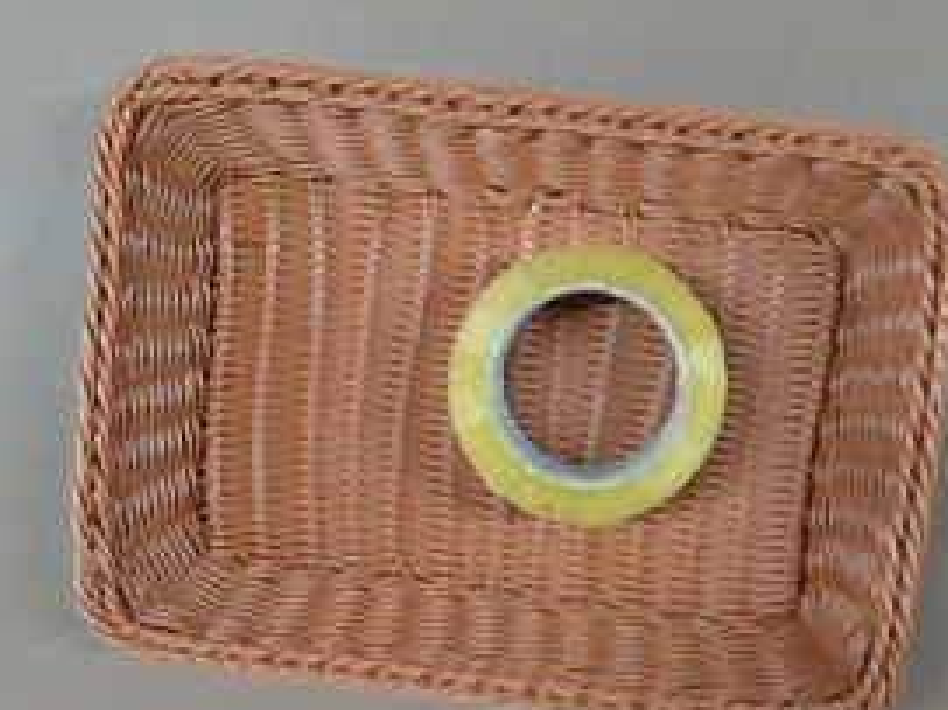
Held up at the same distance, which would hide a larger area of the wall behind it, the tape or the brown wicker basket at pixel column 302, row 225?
The brown wicker basket
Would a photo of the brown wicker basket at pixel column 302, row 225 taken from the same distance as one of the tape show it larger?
Yes
